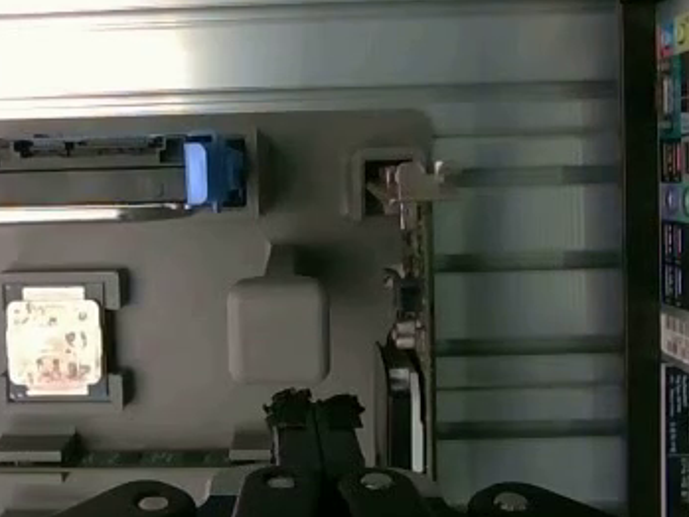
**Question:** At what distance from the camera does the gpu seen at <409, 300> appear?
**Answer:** 29.5 centimetres

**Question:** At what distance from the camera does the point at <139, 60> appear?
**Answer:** 35.2 centimetres

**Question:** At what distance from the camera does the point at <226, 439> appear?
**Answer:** 36.8 centimetres

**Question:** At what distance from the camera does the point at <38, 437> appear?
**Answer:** 35.7 centimetres

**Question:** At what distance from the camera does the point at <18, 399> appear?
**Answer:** 34.7 centimetres

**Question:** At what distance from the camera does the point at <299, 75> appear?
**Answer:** 35.7 centimetres

